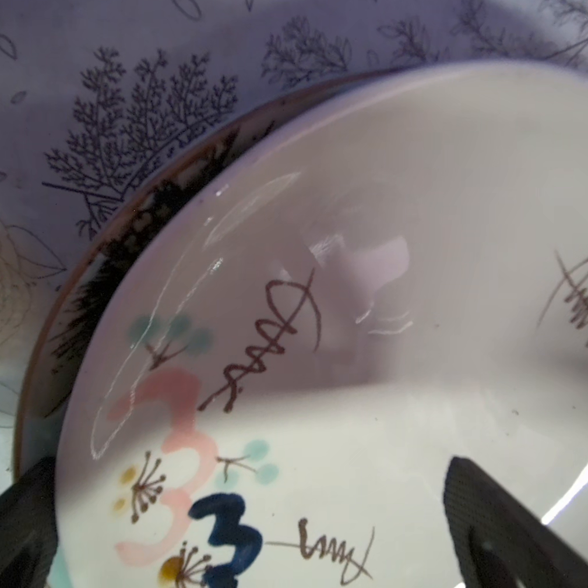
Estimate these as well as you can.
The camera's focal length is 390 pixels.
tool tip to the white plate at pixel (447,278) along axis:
0.033 m
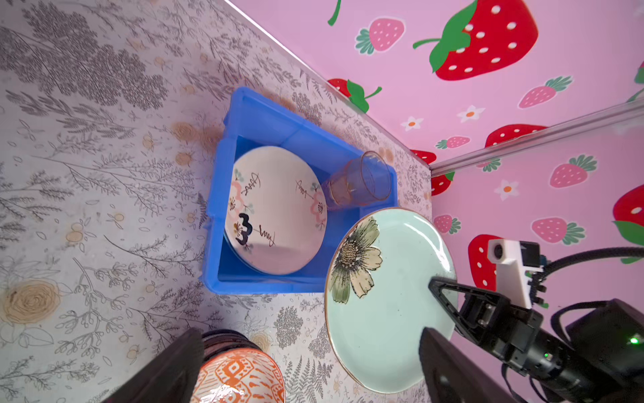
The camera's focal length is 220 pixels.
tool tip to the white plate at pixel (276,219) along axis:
0.275 m
